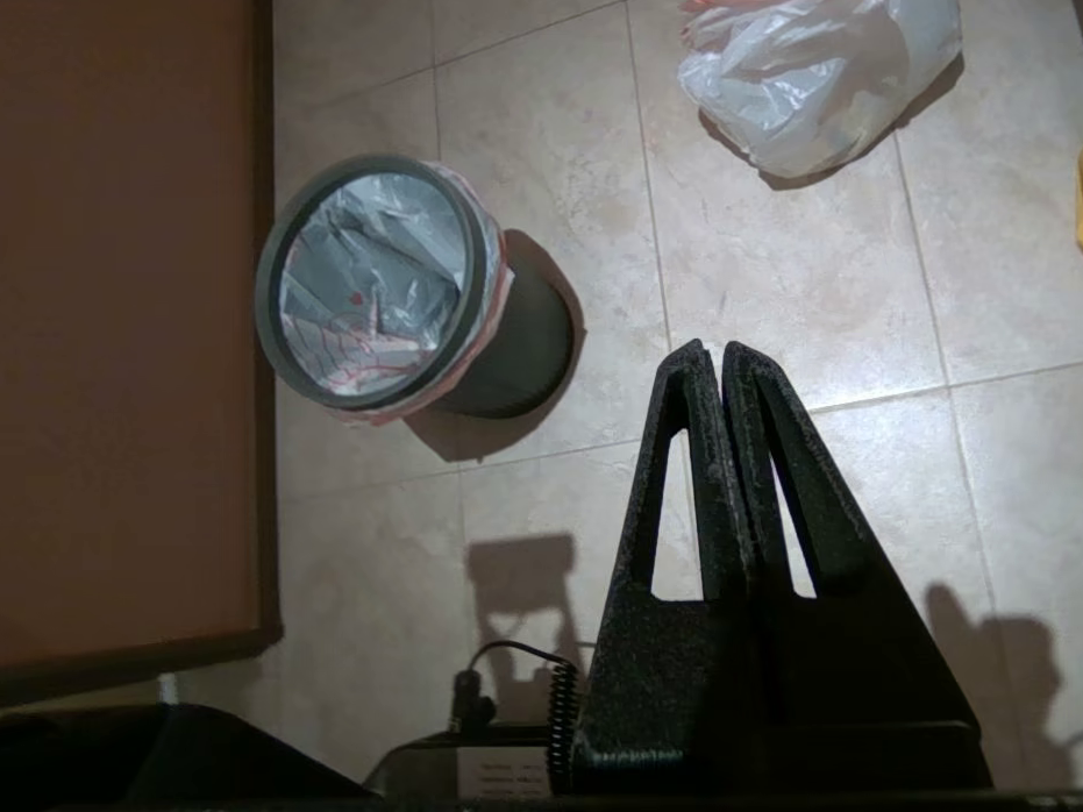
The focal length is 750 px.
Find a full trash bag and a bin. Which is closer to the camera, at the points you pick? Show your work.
Full trash bag: at (816, 68), depth ≈ 72.0 cm
Bin: at (518, 347), depth ≈ 83.0 cm
Compare the depths: 72.0 < 83.0
Closer to the camera: full trash bag
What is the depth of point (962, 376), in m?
0.790
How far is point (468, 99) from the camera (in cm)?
109.4
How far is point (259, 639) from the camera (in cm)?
100.6
